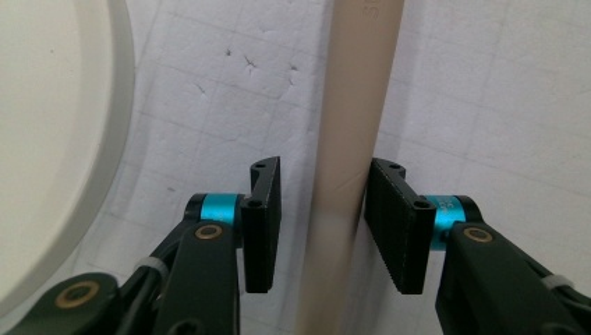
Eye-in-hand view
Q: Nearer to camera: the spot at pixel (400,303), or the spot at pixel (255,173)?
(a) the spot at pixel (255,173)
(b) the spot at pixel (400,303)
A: (a)
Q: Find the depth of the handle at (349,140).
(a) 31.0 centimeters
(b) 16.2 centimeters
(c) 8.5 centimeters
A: (c)
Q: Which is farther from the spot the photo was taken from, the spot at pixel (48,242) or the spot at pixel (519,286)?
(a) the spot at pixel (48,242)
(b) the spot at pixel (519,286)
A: (a)
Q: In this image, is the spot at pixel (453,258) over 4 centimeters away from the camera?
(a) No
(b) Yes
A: (b)
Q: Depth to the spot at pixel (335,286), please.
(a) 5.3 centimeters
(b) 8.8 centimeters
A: (b)
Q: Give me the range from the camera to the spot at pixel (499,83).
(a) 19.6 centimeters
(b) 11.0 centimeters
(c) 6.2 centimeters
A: (b)
